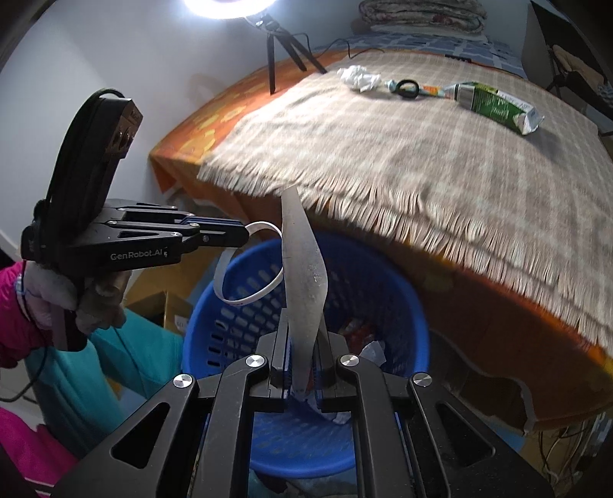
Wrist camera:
Measured from the camera, pixel (170, 164) is 51.3cm away.
The range from the camera to pixel (251, 155) is 28.9cm.
The depth of pixel (399, 152) is 20.4cm.
Of the pair pixel (367, 313) and pixel (449, 248), the one farther out is pixel (367, 313).
The distance from the camera to pixel (436, 206) is 16.2cm.
The z-distance from the camera to pixel (186, 369) is 21.6cm.
